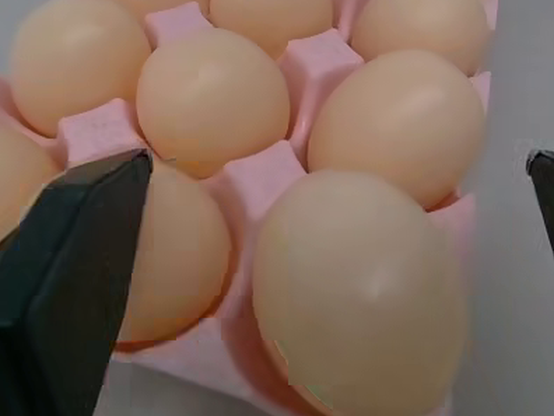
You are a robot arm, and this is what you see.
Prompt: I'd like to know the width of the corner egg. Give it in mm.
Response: 41 millimeters

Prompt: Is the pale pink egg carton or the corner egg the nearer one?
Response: the corner egg

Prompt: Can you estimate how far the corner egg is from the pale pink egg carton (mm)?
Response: 78 millimeters

